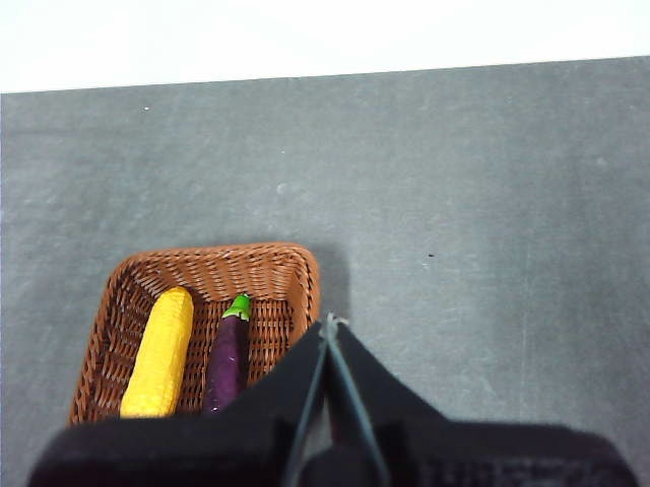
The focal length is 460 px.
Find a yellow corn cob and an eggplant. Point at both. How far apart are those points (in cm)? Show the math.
Yellow corn cob: at (152, 393), depth ~ 36.9 cm
Eggplant: at (226, 375), depth ~ 37.3 cm
Difference across the image ~ 5.9 cm
Depth difference = 37.3 - 36.9 = 0.4 cm
Straight-line distance = sqrt(difference across the image**2 + depth difference**2) = sqrt(5.9**2 + 0.4**2) = 5.9 cm
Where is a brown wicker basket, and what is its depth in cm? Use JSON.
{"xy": [276, 273], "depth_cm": 42.7}
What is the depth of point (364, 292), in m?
0.45
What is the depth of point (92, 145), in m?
0.60
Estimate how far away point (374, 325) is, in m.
0.43
